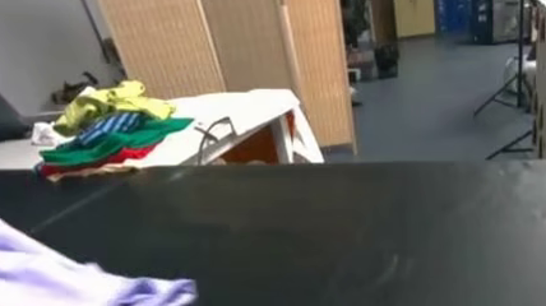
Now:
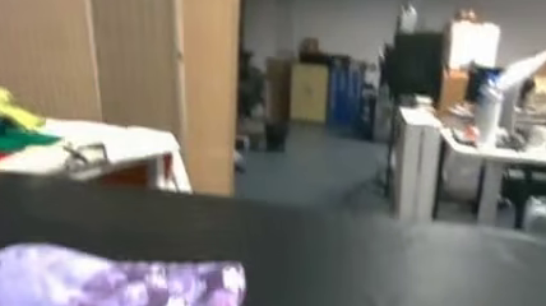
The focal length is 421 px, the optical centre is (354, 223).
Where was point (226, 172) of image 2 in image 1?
[344, 113]
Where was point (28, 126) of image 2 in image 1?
[163, 116]
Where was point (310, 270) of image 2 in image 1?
[496, 261]
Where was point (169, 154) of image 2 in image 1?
[290, 112]
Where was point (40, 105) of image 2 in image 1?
[171, 81]
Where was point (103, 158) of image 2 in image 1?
[231, 132]
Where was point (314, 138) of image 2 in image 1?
[427, 53]
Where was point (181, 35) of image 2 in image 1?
out of view
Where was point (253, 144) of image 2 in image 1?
[365, 74]
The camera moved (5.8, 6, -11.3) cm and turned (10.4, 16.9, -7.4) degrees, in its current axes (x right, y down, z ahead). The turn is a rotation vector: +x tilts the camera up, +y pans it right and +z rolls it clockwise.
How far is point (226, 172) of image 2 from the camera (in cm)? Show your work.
In image 1: (344, 113)
Lens distortion: small
With the camera's turn undone = (344, 113) rotated by (-10.4, -16.9, 7.4) degrees = (227, 180)
Shift in y = 180 - 172 = 8 px, too small to triangulate
Depth ≈ 285.4 cm
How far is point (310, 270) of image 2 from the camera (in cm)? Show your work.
In image 1: (496, 261)
Lens distortion: small
With the camera's turn undone = (496, 261) rotated by (-10.4, -16.9, 7.4) degrees = (359, 346)
Shift in y = 346 - 270 = 76 px
Pixels from centre = 346 - 223 = 123 px
Depth = (focal length · move down - pixels from centre · move ahead) / shift = (421 · 6 - 123 · (-11.3)) / 76 = (2526 - (-1389.9)) / 76 = 3915.9 / 76 = 51.5 cm
